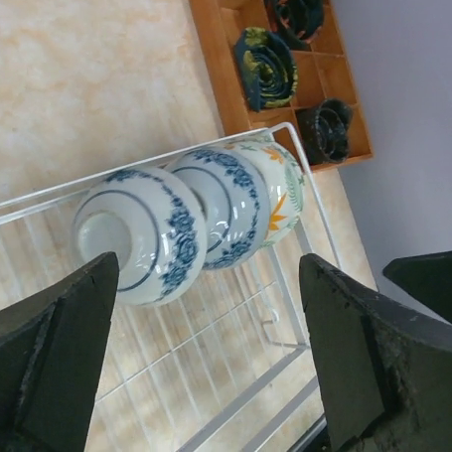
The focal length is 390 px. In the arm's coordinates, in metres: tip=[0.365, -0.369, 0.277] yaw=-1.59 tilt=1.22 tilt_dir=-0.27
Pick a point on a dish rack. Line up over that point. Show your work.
Dish rack: pixel (192, 362)
Going straight down, the gripper lands at: (54, 298)
Gap right in the image ~ 0.155 m
Gap up in the image ~ -0.063 m
Image right, in the arm's axes = (cos(yaw), sin(yaw)) = (cos(-1.59), sin(-1.59)) = (-0.019, -1.000)
Image up, in the arm's axes = (-sin(yaw), cos(yaw)) = (1.000, -0.019)
Move = gap right * image right + gap up * image up = 0.155 * (-0.019, -1.000) + (-0.063) * (1.000, -0.019) = (-0.066, -0.154) m
Target = tip + move = (0.365, -0.369) + (-0.066, -0.154) = (0.299, -0.523) m
Length of the move = sqrt((-0.066)**2 + (-0.154)**2) = 0.168 m
Lined up already (within 0.02 m)? 0.168 >= 0.02, so no
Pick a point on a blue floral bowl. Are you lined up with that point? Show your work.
Blue floral bowl: pixel (140, 214)
Going straight down, the gripper lands at: (54, 298)
Gap right in the image ~ 0.024 m
Gap up in the image ~ 0.053 m
Image right, in the arm's axes = (cos(yaw), sin(yaw)) = (cos(-1.59), sin(-1.59)) = (-0.019, -1.000)
Image up, in the arm's axes = (-sin(yaw), cos(yaw)) = (1.000, -0.019)
Move = gap right * image right + gap up * image up = 0.024 * (-0.019, -1.000) + 0.053 * (1.000, -0.019) = (0.053, -0.025) m
Target = tip + move = (0.365, -0.369) + (0.053, -0.025) = (0.418, -0.394) m
Length of the move = sqrt(0.053**2 + (-0.025)**2) = 0.059 m
Lined up (within 0.02 m)? 0.059 >= 0.02, so no
